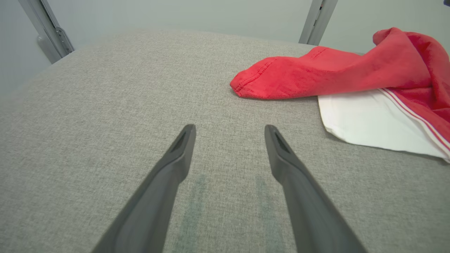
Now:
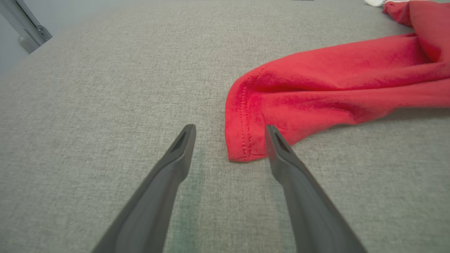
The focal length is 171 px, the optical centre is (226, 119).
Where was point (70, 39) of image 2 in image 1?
[100, 55]
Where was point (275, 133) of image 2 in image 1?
on the gripper
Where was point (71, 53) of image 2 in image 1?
[103, 71]
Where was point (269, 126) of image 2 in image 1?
on the gripper
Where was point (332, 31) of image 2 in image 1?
hidden
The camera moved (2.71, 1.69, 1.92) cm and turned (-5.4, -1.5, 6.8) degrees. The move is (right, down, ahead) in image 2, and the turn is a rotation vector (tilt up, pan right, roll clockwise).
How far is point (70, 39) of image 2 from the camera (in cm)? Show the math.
Same point in image 1: (100, 55)
Lens distortion: too large to triangulate
Depth by eye ≈ 24.5 cm
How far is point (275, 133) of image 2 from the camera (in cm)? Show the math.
Same point in image 1: it moves with the camera, so can't triangulate
Depth by eye ≈ 9.5 cm
